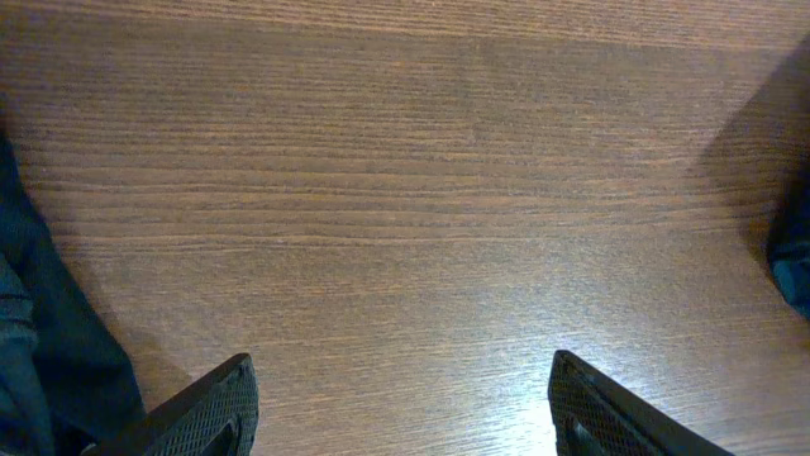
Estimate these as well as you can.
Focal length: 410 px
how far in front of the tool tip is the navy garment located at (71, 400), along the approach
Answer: 0.050 m
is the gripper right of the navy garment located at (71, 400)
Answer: yes
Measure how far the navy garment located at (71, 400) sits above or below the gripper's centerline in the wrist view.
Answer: 0.067 m down
